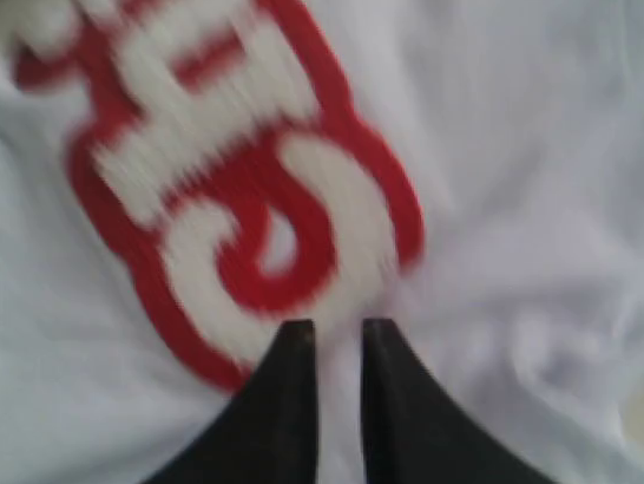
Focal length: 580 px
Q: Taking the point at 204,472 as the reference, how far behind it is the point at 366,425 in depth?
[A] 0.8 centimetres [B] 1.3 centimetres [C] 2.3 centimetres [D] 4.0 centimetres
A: [D] 4.0 centimetres
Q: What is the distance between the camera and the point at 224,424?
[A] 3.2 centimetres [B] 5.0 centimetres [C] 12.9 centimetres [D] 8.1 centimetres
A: [D] 8.1 centimetres
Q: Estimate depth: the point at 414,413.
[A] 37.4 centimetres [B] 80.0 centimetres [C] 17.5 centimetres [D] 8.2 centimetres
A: [D] 8.2 centimetres
